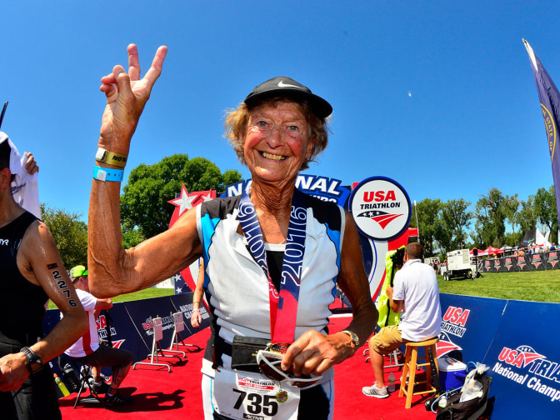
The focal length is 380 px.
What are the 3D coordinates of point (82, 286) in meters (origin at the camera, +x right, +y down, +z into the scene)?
(-3.19, 1.24, 6.29)

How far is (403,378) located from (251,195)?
569 cm

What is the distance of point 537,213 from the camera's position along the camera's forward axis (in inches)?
2285

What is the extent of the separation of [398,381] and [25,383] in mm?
6609

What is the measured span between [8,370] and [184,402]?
483 cm

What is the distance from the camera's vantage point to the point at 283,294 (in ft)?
5.37

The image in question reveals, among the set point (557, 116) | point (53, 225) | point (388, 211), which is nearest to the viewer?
point (557, 116)

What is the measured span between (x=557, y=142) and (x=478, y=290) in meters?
18.4

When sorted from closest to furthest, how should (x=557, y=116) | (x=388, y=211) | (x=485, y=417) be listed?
(x=485, y=417), (x=557, y=116), (x=388, y=211)

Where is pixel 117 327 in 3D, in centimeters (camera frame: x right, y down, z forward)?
(-352, 254, 837)

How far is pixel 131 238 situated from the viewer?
40.5 metres

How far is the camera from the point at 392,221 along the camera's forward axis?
10.0 m

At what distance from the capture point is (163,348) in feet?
34.4

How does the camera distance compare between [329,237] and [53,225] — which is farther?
[53,225]

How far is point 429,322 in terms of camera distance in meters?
5.92

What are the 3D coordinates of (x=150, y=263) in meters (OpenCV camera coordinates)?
(-0.55, 0.23, 1.63)

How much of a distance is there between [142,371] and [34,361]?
667cm

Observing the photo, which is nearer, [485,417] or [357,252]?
[357,252]

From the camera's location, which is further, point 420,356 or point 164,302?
point 164,302

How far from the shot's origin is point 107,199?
1.44m

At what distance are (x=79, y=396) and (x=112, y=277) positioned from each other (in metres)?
6.19

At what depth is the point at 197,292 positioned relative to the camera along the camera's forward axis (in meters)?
7.35

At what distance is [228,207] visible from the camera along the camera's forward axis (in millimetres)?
1842
